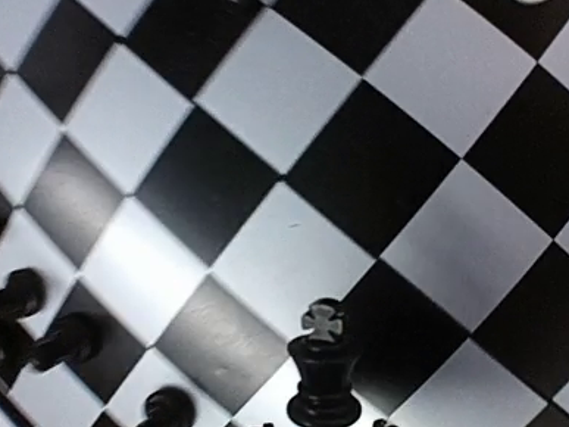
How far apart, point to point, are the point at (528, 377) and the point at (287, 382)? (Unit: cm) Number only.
6.5

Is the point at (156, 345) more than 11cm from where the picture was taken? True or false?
True

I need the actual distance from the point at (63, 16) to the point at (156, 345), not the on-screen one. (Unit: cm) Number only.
10.4

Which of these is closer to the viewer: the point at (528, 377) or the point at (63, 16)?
point at (528, 377)

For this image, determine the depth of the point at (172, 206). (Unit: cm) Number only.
13.5

